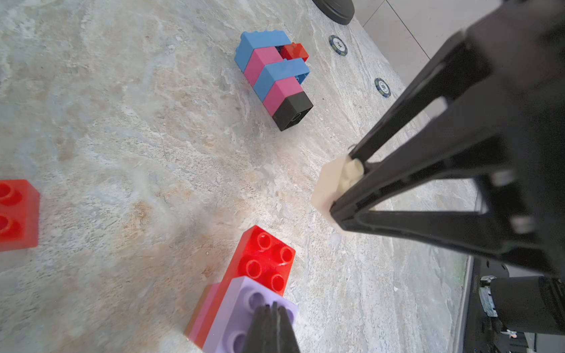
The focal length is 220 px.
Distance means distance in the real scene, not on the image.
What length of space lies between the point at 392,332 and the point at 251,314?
215mm

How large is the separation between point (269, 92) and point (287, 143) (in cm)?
5.6

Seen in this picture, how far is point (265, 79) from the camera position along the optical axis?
0.251 m

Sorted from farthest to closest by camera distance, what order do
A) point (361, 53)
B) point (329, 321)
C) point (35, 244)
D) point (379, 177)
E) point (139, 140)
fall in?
point (361, 53)
point (329, 321)
point (139, 140)
point (35, 244)
point (379, 177)

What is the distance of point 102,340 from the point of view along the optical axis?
0.409 feet

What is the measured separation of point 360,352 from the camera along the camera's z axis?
0.687 ft

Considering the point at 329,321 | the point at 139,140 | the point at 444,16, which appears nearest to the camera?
the point at 139,140

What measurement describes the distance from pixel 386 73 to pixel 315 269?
0.421 metres

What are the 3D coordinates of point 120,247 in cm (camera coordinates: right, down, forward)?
(-11.0, 4.5, 14.6)

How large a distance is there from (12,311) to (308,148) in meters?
0.261

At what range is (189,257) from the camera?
165 mm

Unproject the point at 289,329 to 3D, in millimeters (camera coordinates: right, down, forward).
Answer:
(2, 49, 75)

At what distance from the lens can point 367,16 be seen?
1.978ft

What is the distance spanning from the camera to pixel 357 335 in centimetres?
21.4

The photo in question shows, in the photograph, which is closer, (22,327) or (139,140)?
(22,327)

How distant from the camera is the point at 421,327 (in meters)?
0.262

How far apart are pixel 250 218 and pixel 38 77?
7.33 inches

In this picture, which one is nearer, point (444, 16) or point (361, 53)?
point (361, 53)

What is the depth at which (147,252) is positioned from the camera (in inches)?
6.00

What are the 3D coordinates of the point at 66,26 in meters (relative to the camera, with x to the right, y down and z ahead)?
(-0.179, -0.116, 0.183)

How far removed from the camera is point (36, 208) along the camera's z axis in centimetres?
12.9

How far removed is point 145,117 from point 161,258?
111 millimetres

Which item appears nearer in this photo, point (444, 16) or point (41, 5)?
point (41, 5)
